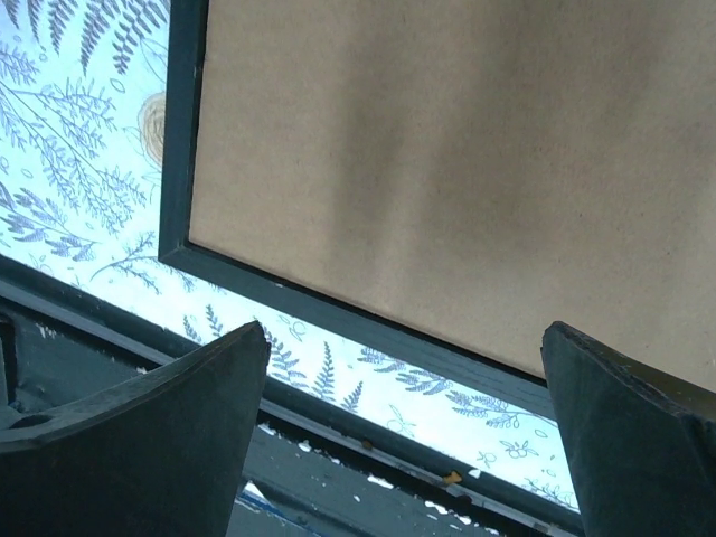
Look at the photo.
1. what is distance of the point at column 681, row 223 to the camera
Around 16.7 cm.
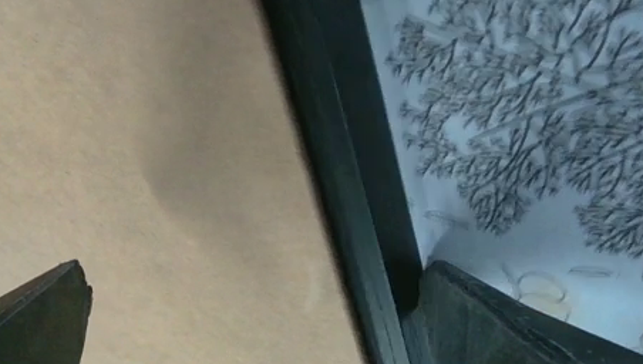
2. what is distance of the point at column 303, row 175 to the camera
Around 13.9 cm.
